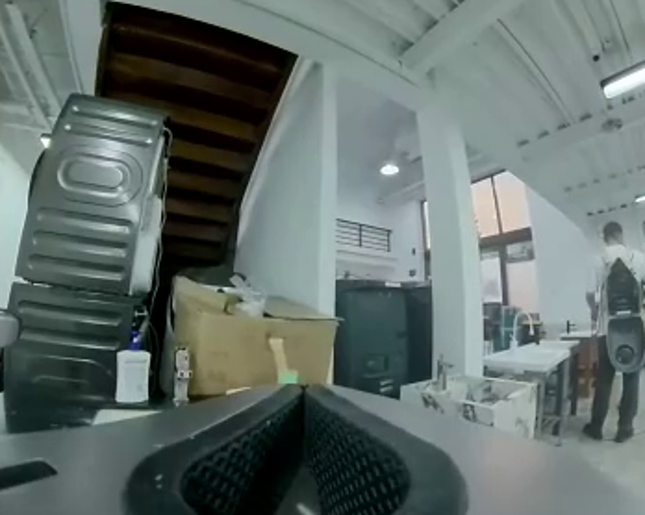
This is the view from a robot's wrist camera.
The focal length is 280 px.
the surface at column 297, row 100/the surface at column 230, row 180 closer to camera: surface at column 297, row 100
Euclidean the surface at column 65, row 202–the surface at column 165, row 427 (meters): 1.24
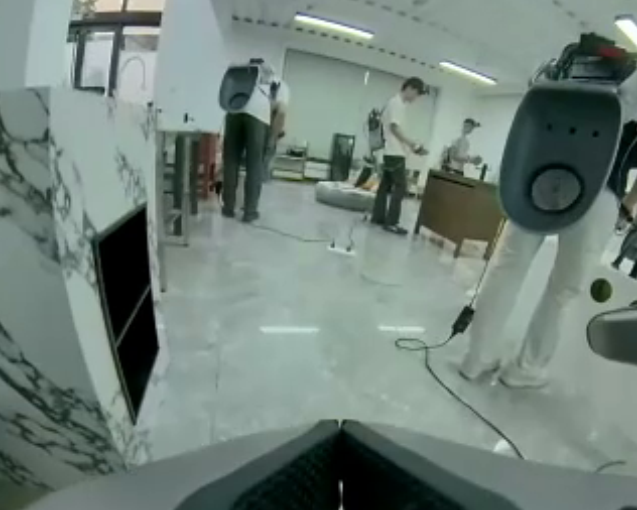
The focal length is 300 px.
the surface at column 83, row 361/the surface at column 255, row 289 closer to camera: surface at column 83, row 361
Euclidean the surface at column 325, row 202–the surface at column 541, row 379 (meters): 3.35
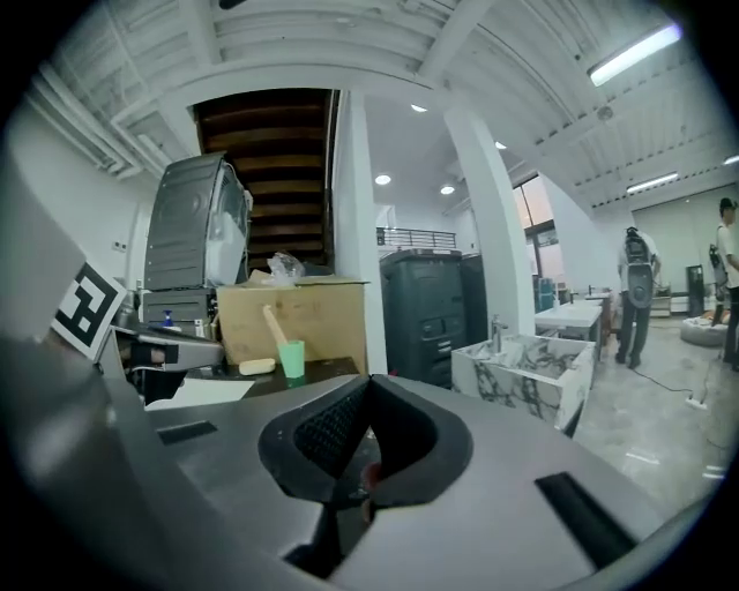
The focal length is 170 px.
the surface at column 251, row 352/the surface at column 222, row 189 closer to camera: surface at column 251, row 352
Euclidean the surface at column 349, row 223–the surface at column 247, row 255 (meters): 0.80
